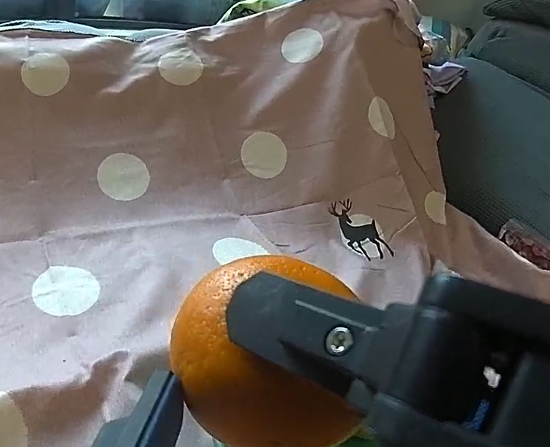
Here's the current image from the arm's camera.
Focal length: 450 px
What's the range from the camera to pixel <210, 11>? about 137.8 centimeters
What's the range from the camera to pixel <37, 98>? about 49.2 centimeters
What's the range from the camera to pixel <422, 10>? about 121.6 centimeters
